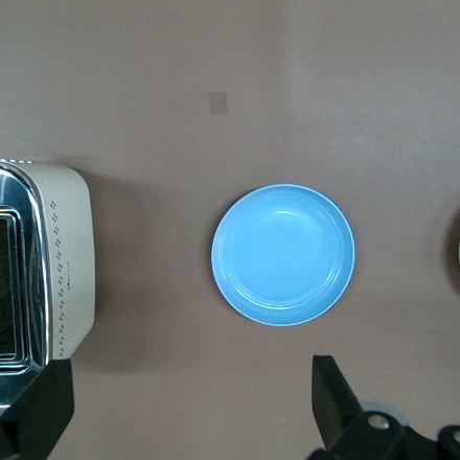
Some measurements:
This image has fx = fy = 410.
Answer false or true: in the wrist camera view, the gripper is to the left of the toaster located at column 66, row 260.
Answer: False.
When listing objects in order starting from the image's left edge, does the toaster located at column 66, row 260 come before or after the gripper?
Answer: Before.
